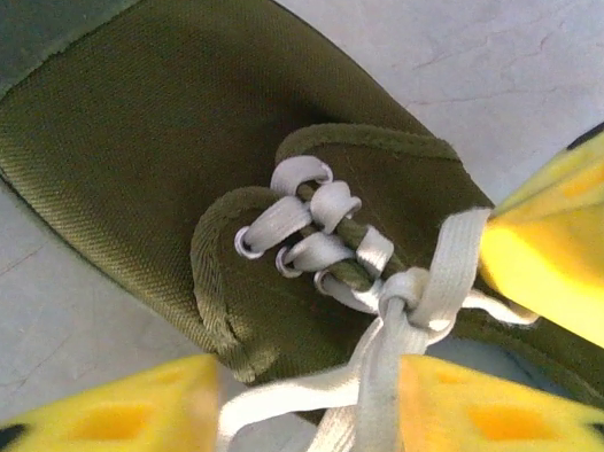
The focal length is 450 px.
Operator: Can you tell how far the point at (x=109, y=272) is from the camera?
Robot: It's roughly 10.9 centimetres from the lens.
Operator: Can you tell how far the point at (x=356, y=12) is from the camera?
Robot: It's roughly 19.1 centimetres from the lens.
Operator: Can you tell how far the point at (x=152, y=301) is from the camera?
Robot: It's roughly 10.7 centimetres from the lens.
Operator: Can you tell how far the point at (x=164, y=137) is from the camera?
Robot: It's roughly 11.6 centimetres from the lens.
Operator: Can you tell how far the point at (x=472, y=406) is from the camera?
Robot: It's roughly 7.2 centimetres from the lens.
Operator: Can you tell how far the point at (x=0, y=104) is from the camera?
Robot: It's roughly 10.5 centimetres from the lens.
